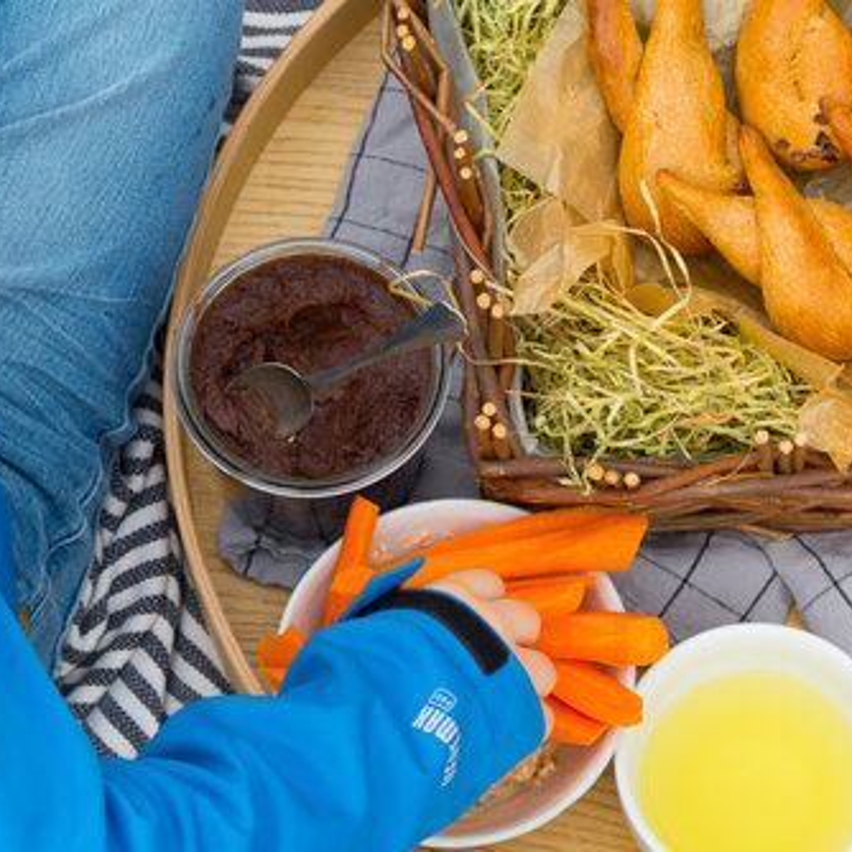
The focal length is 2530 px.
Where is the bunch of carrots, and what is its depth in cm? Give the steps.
Position in the image: (536, 585)
Opposite edges: (332, 570), (664, 631)
Apparent size = √((664 − 332)² + (631 − 570)²) = 338 px
True size ≈ 12.7 cm
Depth = focal length × true size ÷ apparent size = 2530 × 12.7 ÷ 338 = 95.1 cm
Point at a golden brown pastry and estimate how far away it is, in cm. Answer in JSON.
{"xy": [802, 256], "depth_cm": 94.1}
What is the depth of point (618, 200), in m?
0.991
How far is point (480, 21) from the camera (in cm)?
101.6
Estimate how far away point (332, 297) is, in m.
0.979
